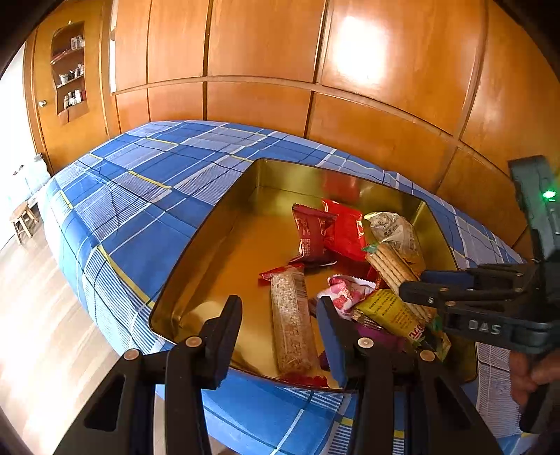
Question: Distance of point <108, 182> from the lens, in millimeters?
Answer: Somewhere near 323 mm.

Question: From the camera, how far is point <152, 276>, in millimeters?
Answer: It's about 199 mm away.

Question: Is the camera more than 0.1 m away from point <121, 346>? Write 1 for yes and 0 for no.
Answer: 1

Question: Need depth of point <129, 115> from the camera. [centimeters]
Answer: 77 cm from the camera.

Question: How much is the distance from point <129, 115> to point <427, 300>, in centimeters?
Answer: About 131 cm.

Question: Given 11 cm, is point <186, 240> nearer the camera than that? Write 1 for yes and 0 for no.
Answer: 0

